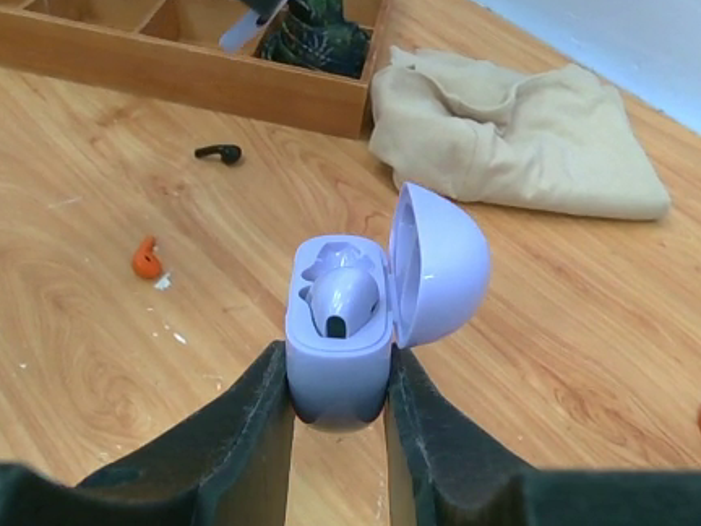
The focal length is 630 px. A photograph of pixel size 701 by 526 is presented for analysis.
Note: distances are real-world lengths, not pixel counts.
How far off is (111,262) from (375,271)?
0.954ft

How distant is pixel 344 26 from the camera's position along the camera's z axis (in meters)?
0.475

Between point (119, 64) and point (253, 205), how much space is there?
0.528 ft

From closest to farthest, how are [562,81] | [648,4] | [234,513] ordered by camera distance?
[234,513] → [562,81] → [648,4]

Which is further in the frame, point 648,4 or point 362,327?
point 648,4

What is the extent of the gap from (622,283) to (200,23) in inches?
15.60

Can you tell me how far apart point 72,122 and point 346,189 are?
0.205 metres

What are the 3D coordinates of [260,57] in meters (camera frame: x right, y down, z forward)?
(-0.068, -0.156, 0.485)

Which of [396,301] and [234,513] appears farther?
[396,301]

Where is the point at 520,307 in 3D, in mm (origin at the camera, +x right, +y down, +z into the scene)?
(108, 29, 400)

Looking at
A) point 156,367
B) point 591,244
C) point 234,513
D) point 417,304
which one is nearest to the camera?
point 234,513

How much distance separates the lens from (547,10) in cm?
67.0

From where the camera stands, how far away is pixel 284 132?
49.0 cm

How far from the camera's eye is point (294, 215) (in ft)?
1.409

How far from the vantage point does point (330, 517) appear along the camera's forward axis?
0.965 ft

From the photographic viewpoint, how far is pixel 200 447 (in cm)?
8.5

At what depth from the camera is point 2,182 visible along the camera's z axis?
0.413m

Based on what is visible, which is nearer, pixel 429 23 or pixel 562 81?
pixel 562 81

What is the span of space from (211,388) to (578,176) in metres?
0.303

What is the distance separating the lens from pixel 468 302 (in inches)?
4.56

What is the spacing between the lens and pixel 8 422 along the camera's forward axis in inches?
11.99

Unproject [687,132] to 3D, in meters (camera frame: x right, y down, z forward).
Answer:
(0.312, -0.121, 0.574)

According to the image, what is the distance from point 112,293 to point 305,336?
28.1 centimetres
